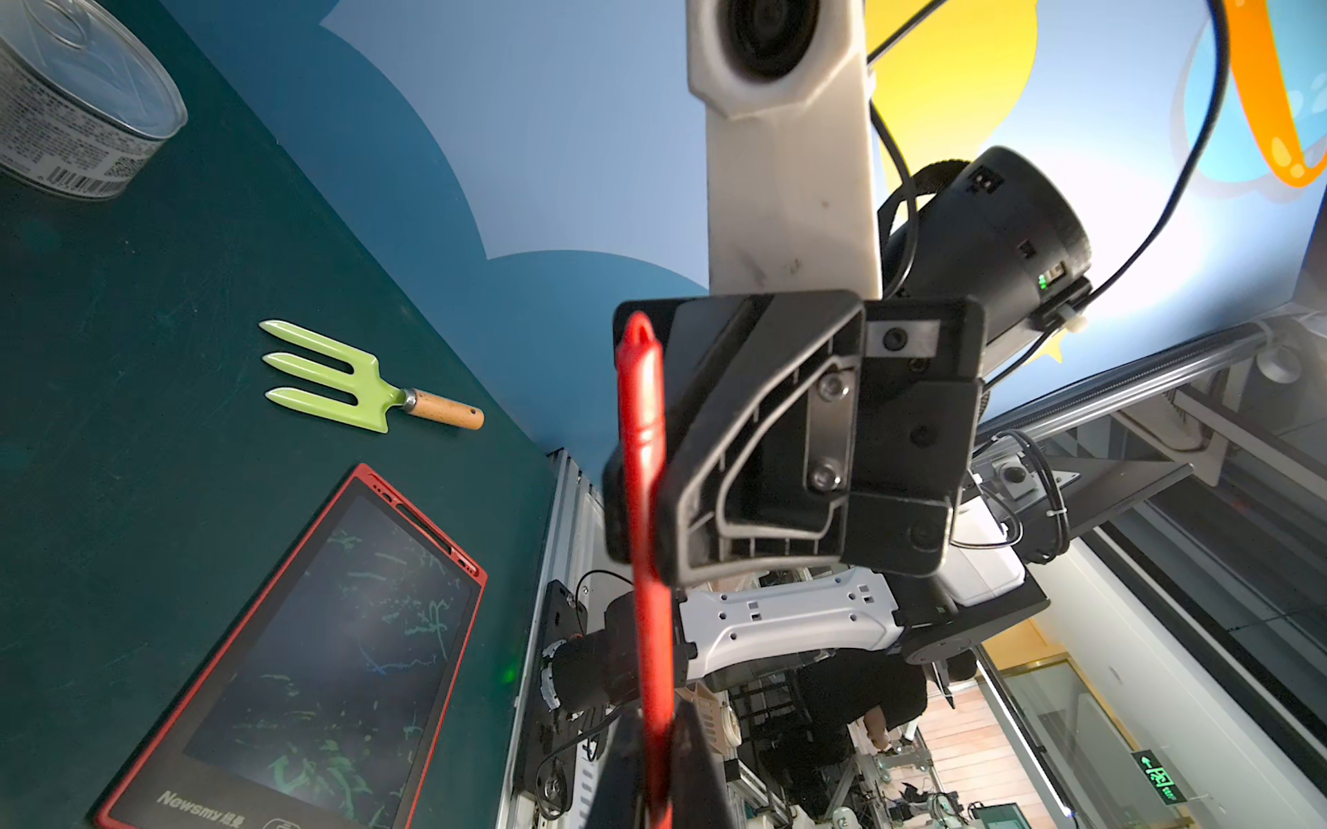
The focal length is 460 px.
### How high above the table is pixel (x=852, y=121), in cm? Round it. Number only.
33

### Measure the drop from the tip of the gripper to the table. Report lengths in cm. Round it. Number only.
25

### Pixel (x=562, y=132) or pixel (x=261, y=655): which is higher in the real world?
pixel (x=562, y=132)

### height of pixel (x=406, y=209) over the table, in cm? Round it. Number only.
4

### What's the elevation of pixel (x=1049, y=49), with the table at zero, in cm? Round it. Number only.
64

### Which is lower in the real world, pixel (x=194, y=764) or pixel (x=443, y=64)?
pixel (x=194, y=764)

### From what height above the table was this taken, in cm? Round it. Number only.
29

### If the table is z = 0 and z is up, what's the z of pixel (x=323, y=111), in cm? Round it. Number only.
4

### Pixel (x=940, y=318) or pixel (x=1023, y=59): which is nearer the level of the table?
pixel (x=940, y=318)

